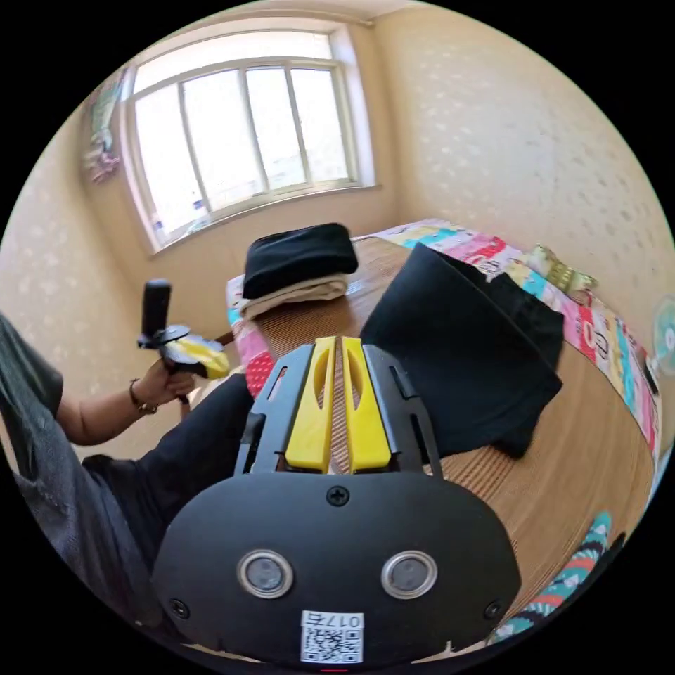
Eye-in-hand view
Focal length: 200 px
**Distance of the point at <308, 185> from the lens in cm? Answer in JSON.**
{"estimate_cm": 142.7}

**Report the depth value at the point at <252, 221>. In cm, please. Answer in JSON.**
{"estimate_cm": 128.4}

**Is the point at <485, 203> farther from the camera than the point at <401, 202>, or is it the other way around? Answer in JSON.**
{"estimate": "point at <401, 202>"}

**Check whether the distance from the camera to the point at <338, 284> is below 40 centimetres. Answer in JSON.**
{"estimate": false}

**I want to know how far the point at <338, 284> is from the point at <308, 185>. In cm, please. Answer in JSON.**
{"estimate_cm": 147.0}

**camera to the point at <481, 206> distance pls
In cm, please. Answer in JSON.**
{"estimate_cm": 103.8}

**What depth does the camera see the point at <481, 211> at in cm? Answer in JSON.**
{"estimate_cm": 106.2}

